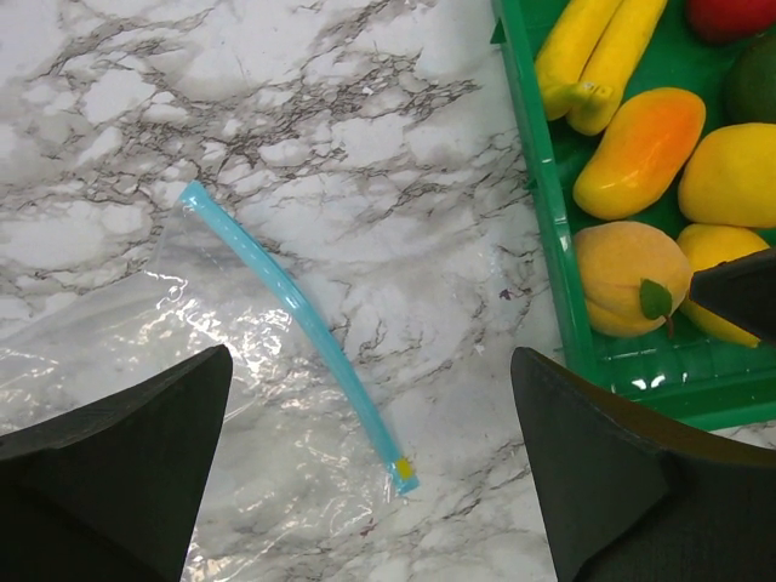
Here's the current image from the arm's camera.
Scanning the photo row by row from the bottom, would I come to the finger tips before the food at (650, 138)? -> yes
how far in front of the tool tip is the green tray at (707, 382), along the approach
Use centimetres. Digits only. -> 9.4
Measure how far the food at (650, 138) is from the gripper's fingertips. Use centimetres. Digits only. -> 28.1
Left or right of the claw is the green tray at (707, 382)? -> right
